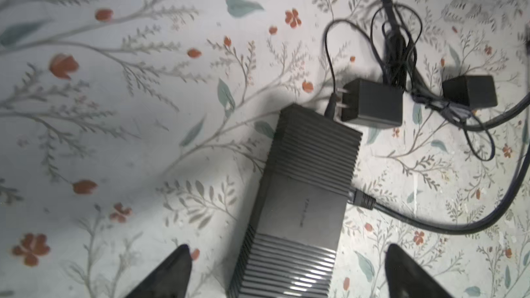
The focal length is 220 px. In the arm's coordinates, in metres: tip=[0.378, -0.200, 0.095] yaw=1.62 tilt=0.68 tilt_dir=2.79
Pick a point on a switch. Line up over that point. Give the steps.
Switch: at (300, 206)
Where the gripper would land: (259, 223)
Gap right in the image ≈ 0.030 m
Gap up in the image ≈ 0.009 m
Image right, in the arm's axes = (cos(yaw), sin(yaw)) = (cos(1.62), sin(1.62)) = (-0.049, 0.999)
Image up, in the arm's axes = (-sin(yaw), cos(yaw)) = (-0.999, -0.049)
Move = gap right × image right + gap up × image up = 0.030 × (-0.049, 0.999) + 0.009 × (-0.999, -0.049) = (-0.010, 0.030) m
New position = tip + move = (0.378, -0.200) + (-0.010, 0.030) = (0.368, -0.170) m
Distance to move = √((-0.010)² + 0.030²) = 0.032 m
Lined up already (within 0.02 m)? 0.032 ≥ 0.02, so no
